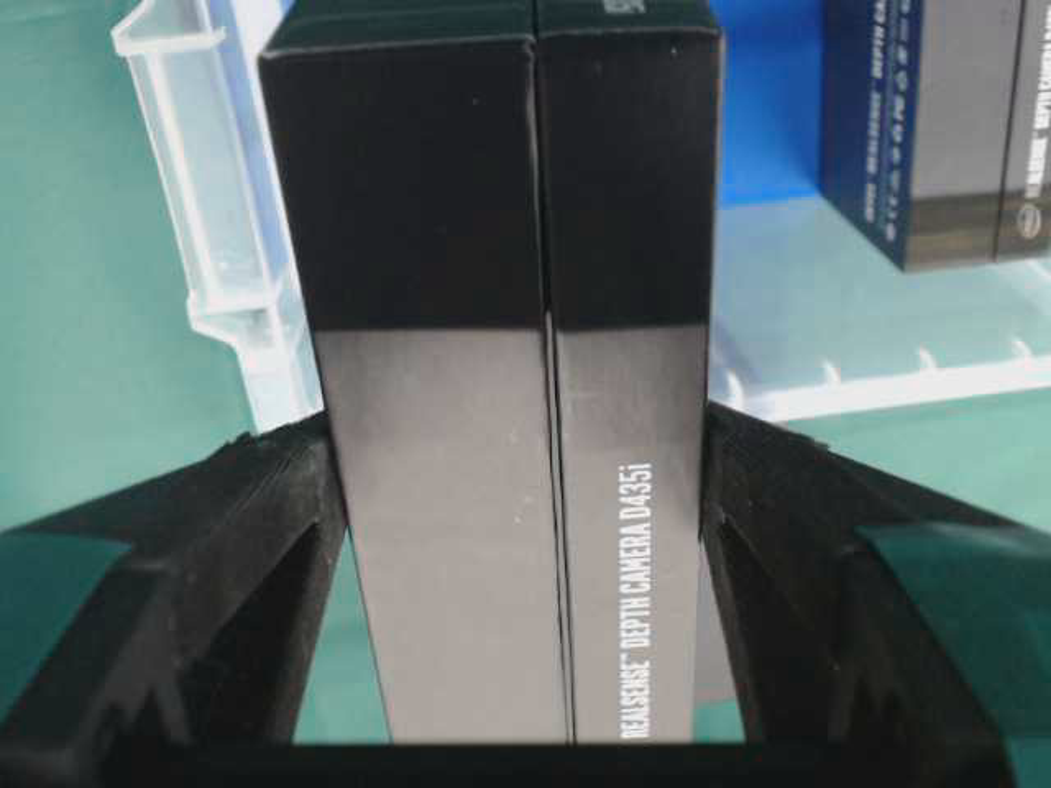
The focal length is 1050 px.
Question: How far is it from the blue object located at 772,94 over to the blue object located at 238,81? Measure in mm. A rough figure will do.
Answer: 228 mm

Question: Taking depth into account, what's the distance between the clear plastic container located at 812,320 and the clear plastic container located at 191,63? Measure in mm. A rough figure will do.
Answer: 223 mm

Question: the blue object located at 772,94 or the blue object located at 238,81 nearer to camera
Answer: the blue object located at 238,81

